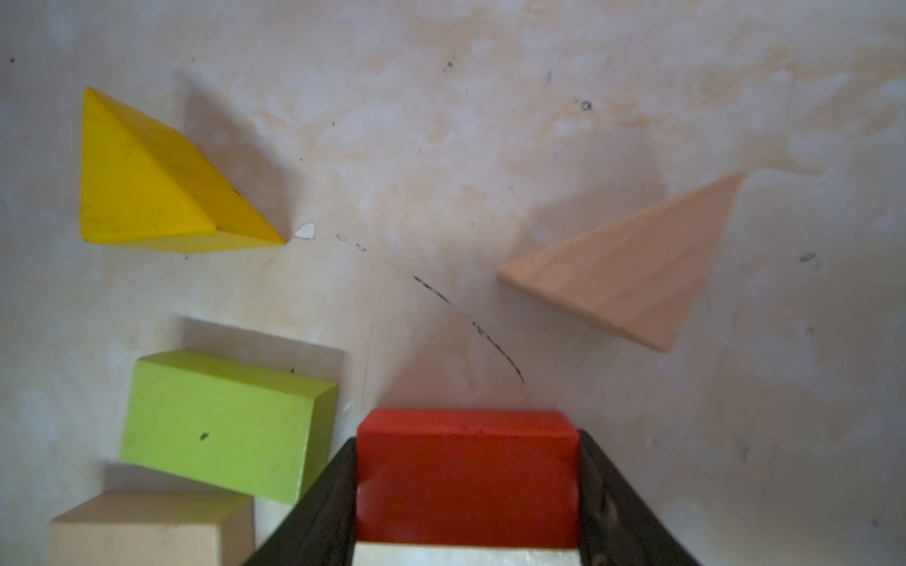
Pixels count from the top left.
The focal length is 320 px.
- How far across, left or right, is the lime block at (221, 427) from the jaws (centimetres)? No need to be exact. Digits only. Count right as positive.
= -7
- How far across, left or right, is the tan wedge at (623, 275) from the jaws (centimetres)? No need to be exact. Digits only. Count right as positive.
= +4
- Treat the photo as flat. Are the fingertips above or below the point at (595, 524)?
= Above
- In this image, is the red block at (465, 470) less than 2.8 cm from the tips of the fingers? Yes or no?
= Yes
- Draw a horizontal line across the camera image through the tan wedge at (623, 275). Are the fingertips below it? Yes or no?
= Yes
